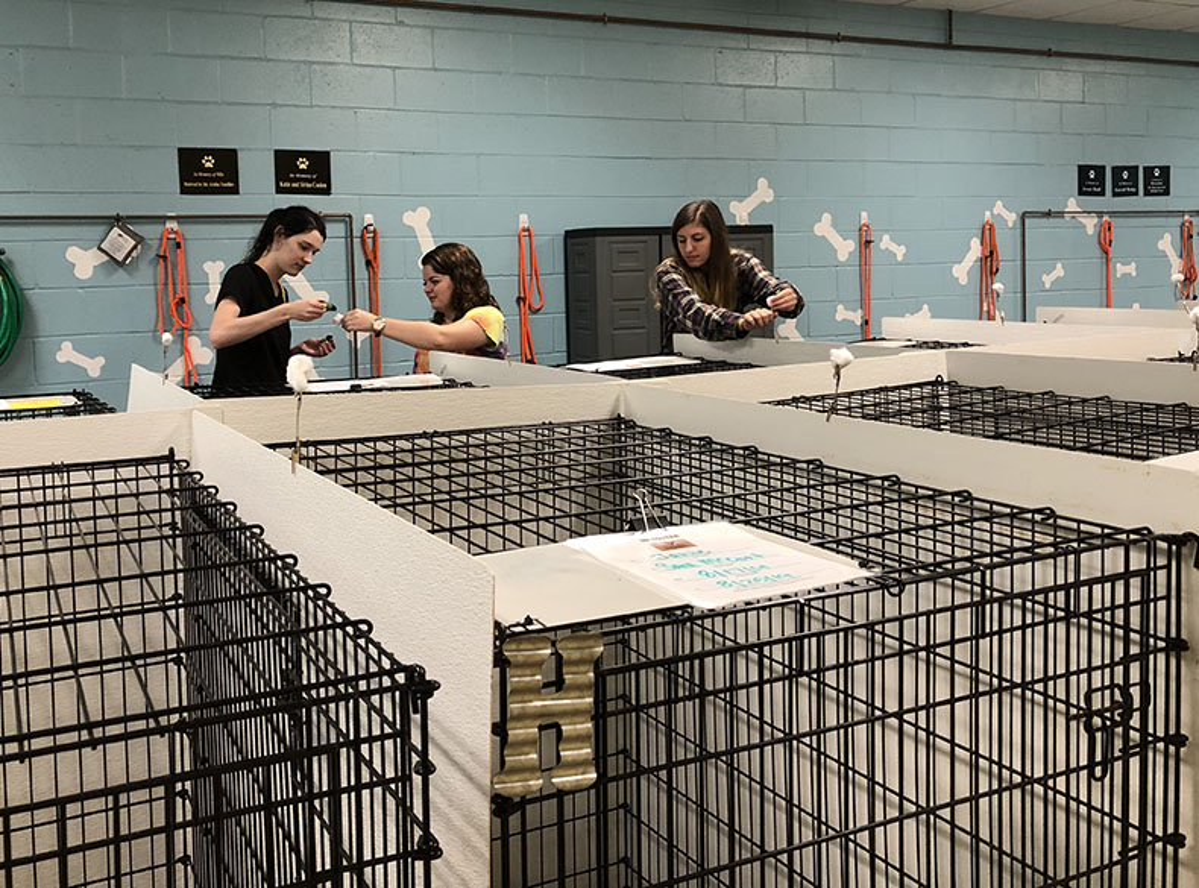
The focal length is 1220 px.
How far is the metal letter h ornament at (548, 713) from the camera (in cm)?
110.1
